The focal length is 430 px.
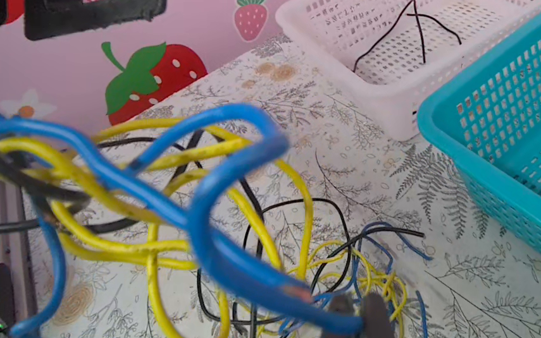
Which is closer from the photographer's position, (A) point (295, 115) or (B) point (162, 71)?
(A) point (295, 115)

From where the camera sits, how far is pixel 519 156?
387 mm

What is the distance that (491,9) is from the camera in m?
0.559

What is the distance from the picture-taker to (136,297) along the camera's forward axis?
0.462 m

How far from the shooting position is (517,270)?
0.331 m

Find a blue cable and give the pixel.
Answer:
(217,234)

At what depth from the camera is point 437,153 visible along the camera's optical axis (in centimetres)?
43.5

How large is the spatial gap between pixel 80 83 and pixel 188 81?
0.159 metres

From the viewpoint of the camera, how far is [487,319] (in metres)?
0.320

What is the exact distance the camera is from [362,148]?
1.573 feet

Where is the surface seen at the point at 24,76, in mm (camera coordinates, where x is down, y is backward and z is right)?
(-128, -661, -332)

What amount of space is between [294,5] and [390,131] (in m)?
0.219

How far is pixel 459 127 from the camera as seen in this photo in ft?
1.149

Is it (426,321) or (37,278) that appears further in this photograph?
(37,278)

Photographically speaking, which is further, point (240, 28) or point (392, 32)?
point (240, 28)

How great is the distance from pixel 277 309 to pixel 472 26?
59.6 centimetres

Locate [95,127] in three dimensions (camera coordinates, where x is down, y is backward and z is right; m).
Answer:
(-0.069, -0.742, -0.266)

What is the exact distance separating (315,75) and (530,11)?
0.307 metres
